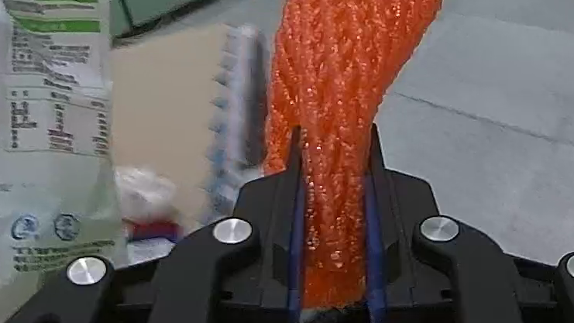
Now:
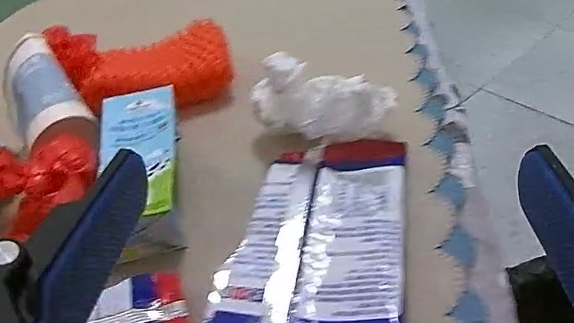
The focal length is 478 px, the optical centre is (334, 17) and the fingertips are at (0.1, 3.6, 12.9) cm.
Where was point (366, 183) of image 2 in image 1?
[143, 254]
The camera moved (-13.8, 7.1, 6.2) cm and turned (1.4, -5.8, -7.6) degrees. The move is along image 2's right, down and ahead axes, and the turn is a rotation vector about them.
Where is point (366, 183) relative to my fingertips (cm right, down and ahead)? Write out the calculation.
Match in image 1: (143, 254)
Lens distortion: too large to triangulate
Depth ≈ 22.4 cm
Right of the camera ≈ 1.6 cm
Down from the camera ≈ 8.1 cm
Offset = (right, down, depth) - fingertips = (1.6, 8.1, 22.4) - (0.1, 3.6, 12.9) = (1.5, 4.5, 9.5) cm
If I closed now, would that point be between the fingertips? no
